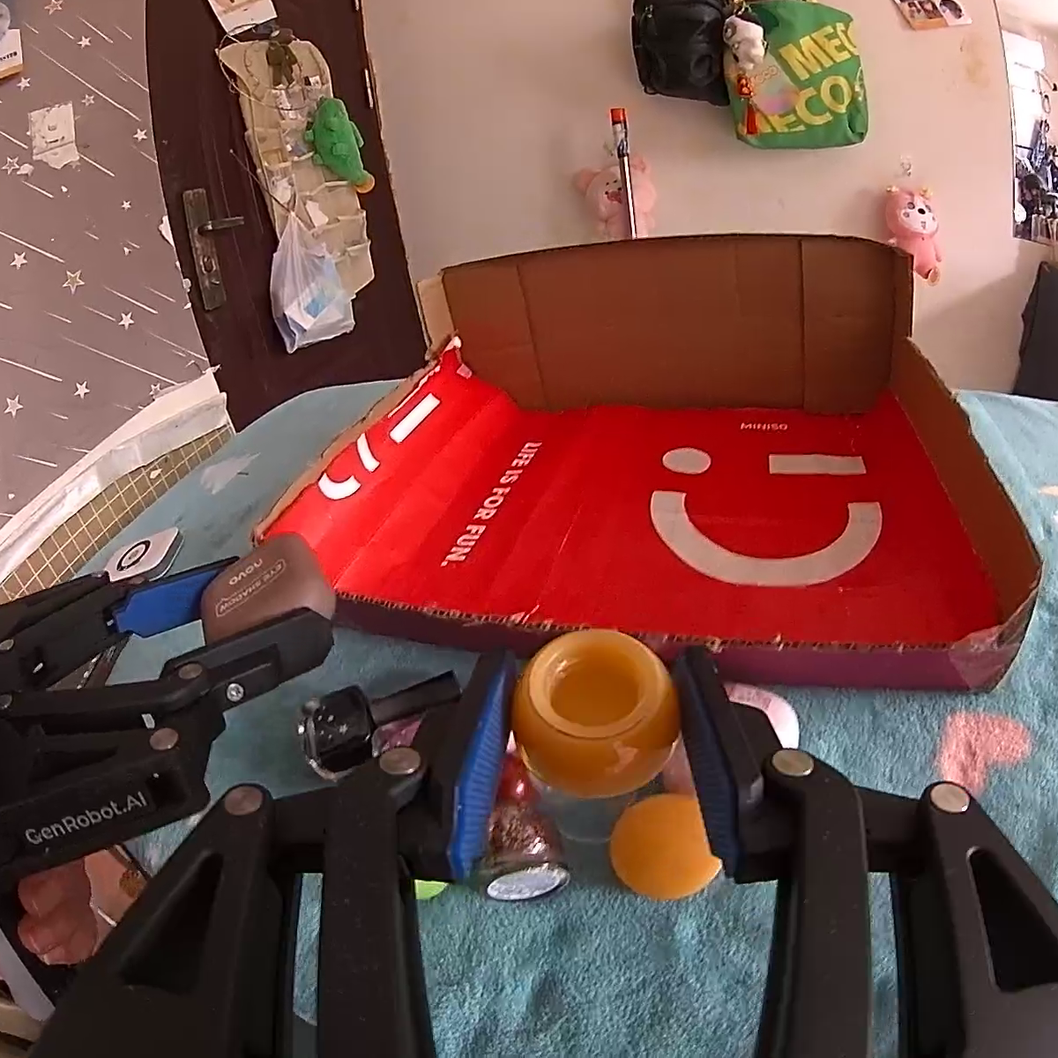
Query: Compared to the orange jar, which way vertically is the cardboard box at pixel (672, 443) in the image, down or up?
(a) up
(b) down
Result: a
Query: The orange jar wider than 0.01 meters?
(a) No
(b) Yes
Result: b
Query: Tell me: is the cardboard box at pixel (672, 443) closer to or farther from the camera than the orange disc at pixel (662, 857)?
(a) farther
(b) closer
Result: a
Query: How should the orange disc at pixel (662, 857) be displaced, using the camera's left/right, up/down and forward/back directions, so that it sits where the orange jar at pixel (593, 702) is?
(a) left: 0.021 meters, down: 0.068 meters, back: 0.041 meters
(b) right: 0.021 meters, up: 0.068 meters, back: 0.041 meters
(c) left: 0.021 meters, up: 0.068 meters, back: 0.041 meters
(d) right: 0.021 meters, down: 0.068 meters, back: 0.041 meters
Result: c
